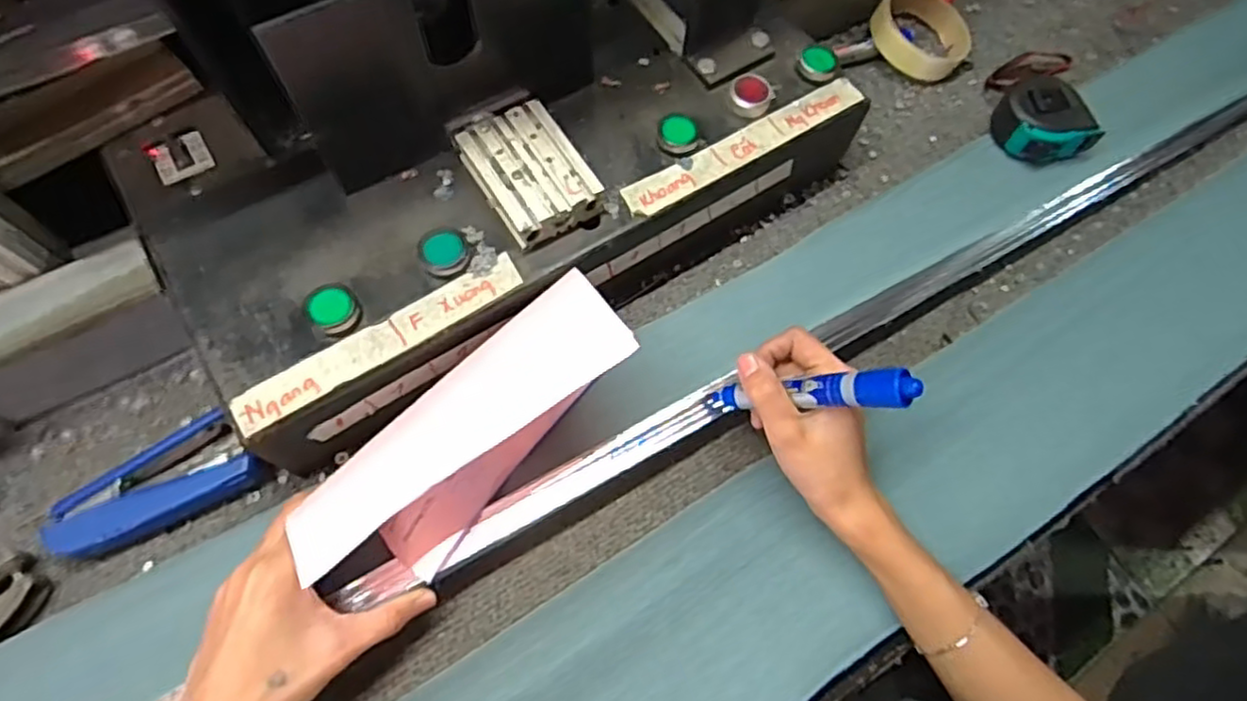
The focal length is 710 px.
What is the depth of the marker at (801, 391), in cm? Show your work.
Edge pixels: (708, 393), (923, 391)
Actual size across the line of sight ≈ 12.1 cm
Apparent size = √((923 - 708)² + (393 - 391)²) = 215 px
Distance from the camera = focal length · actual size / apparent size = 710 · 12.1 / 215 = 40.0 cm
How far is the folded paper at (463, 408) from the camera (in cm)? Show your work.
Edge pixels: (295, 560), (611, 308)
Actual size across the line of sight ≈ 23.1 cm
Apparent size = √((611 - 295)² + (560 - 308)²) = 404 px
Distance from the camera = focal length · actual size / apparent size = 710 · 23.1 / 404 = 40.6 cm
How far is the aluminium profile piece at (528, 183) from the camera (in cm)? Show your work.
Edge pixels: (484, 115), (564, 232)
Actual size across the line of sight ≈ 8.7 cm
Apparent size = √((564 - 484)² + (232 - 115)²) = 142 px
Distance from the camera = focal length · actual size / apparent size = 710 · 8.7 / 142 = 43.5 cm
